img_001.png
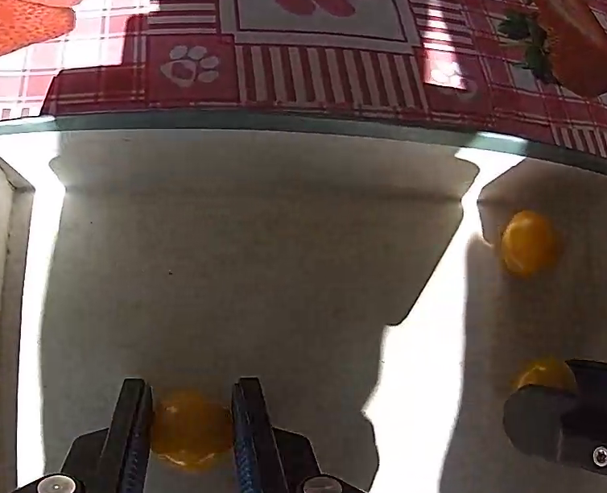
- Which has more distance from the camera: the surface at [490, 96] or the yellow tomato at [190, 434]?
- the surface at [490, 96]
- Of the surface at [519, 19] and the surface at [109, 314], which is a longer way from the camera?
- the surface at [519, 19]
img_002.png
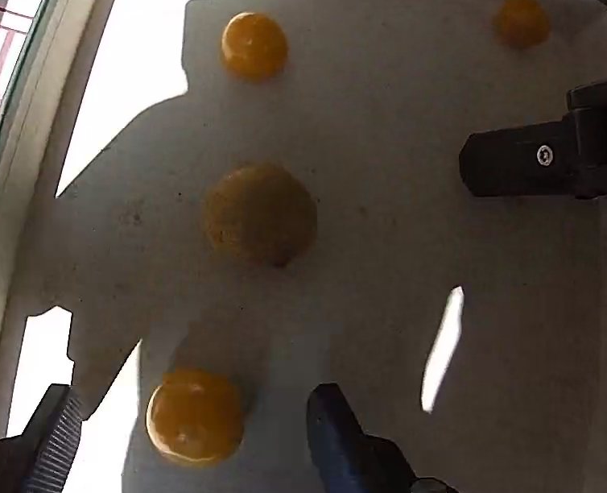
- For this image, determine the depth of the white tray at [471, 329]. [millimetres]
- about 150 mm
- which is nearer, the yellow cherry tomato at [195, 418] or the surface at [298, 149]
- the yellow cherry tomato at [195, 418]
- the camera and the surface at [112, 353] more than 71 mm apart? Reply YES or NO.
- YES
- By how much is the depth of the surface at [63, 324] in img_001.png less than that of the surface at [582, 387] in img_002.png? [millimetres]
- 36 mm
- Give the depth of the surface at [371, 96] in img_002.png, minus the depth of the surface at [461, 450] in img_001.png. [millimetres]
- 21 mm
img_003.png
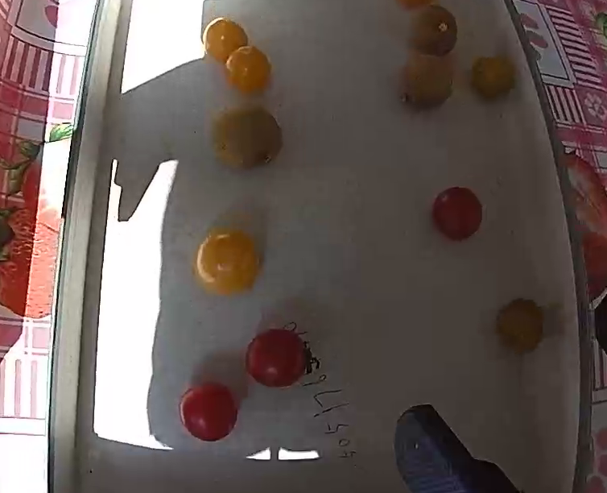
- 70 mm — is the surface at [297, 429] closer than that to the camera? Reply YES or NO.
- NO
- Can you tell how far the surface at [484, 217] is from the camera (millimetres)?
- about 225 mm
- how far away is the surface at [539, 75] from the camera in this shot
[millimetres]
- about 217 mm
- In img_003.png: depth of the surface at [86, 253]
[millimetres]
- about 186 mm
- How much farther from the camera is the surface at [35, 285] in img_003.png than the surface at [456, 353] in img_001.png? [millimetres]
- 34 mm
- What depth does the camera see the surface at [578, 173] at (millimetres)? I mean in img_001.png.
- about 144 mm
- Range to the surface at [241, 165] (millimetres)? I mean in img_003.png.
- about 197 mm
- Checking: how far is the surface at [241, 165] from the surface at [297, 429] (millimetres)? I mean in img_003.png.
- about 106 mm
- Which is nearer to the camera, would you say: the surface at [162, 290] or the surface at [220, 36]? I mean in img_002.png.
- the surface at [162, 290]
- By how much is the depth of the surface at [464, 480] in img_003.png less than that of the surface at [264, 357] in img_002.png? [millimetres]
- 49 mm
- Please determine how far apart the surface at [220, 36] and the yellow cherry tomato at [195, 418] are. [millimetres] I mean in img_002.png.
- about 116 mm
